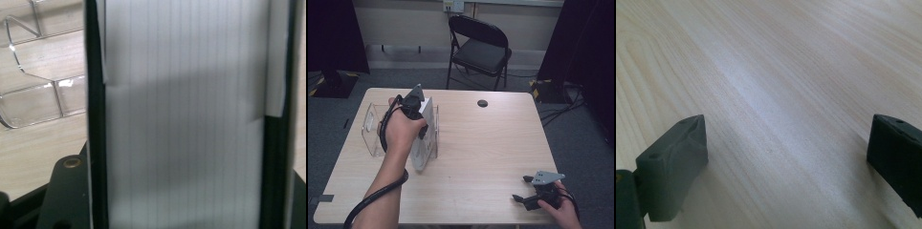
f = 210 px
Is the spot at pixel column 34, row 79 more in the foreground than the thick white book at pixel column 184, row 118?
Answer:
no
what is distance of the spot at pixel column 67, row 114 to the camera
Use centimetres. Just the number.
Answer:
25.8
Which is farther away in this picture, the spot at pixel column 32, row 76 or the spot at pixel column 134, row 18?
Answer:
spot at pixel column 32, row 76
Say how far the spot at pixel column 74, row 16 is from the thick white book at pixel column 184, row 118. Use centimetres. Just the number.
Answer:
24.7
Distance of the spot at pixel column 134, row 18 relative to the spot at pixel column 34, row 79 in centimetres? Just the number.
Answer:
24.2
